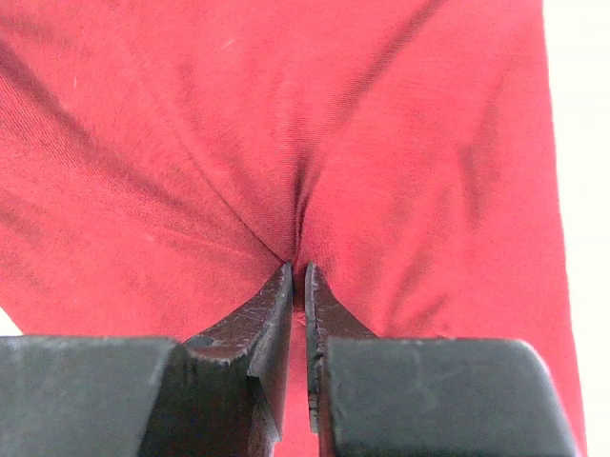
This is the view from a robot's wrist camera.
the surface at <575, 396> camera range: 239 millimetres
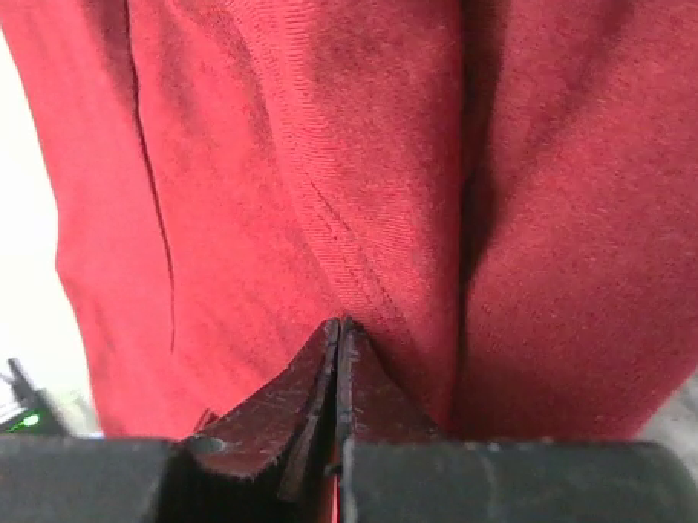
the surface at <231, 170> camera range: 152 millimetres
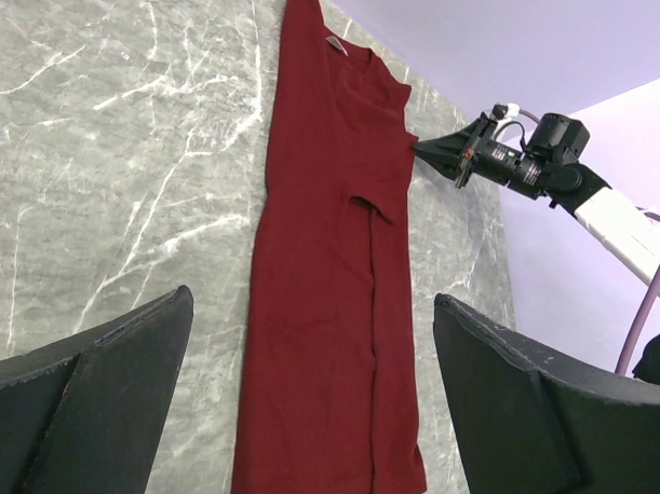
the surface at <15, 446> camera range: 66 millimetres
